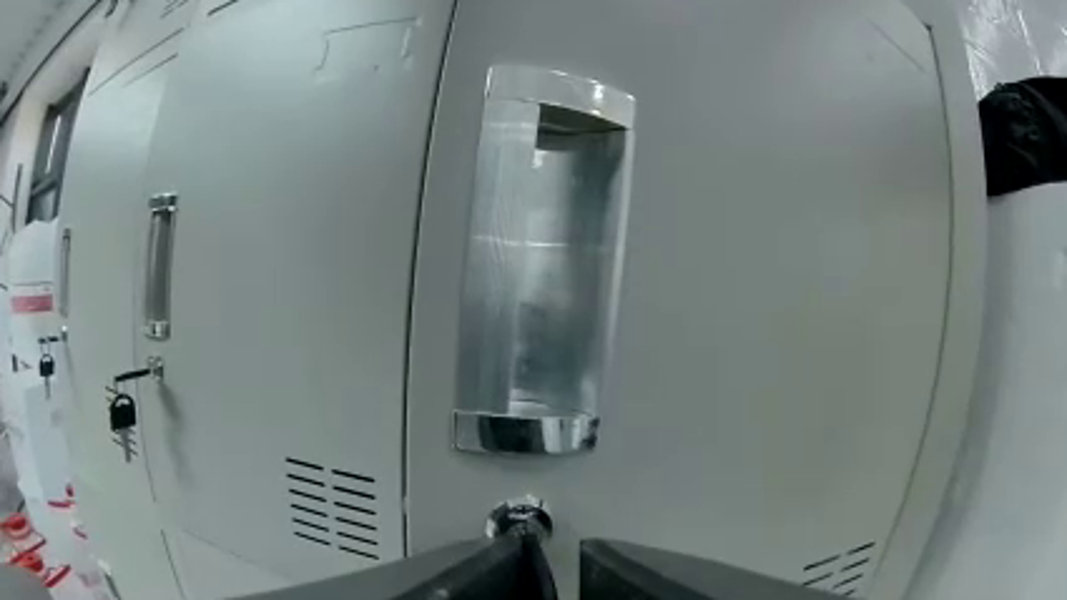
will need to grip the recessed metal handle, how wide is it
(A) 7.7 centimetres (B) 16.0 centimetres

A

